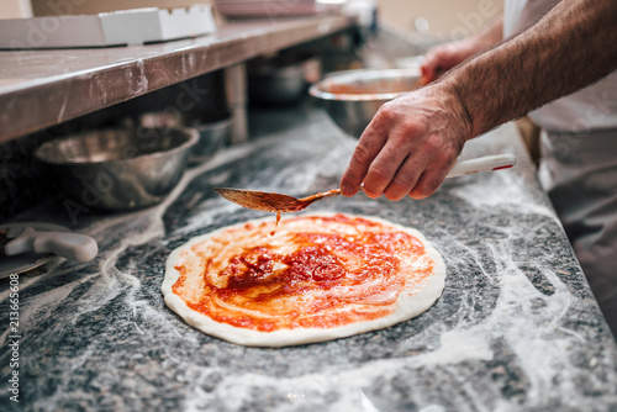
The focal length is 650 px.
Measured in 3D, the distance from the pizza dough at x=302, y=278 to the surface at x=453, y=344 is 179 mm.
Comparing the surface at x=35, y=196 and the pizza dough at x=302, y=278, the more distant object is the surface at x=35, y=196.
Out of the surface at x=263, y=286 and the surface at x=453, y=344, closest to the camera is the surface at x=453, y=344.
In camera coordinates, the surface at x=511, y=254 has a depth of 710 mm.
